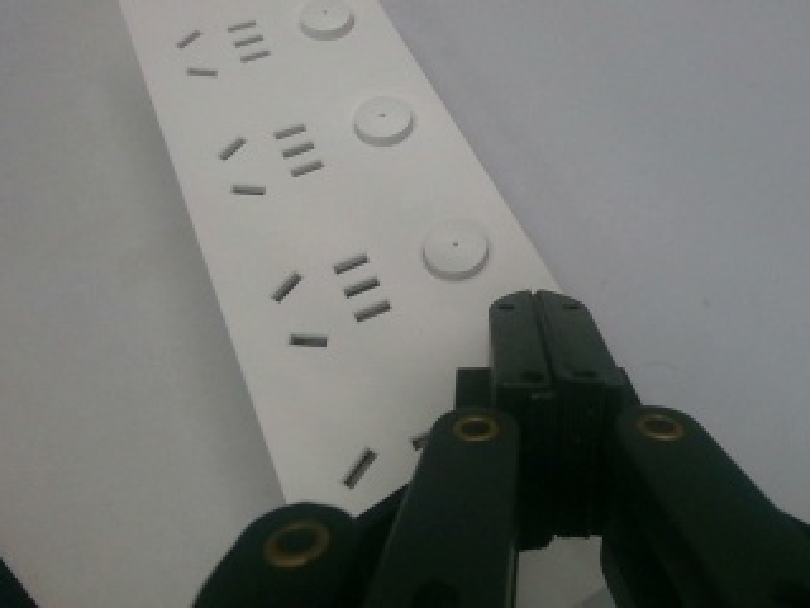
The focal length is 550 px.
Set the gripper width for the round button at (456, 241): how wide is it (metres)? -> It measures about 0.014 metres.
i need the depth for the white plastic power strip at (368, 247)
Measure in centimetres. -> It's about 12.3 centimetres away.
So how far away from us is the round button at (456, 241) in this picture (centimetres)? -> Close to 12.3 centimetres.
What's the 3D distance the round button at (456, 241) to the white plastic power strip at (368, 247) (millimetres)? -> 20 millimetres or so.
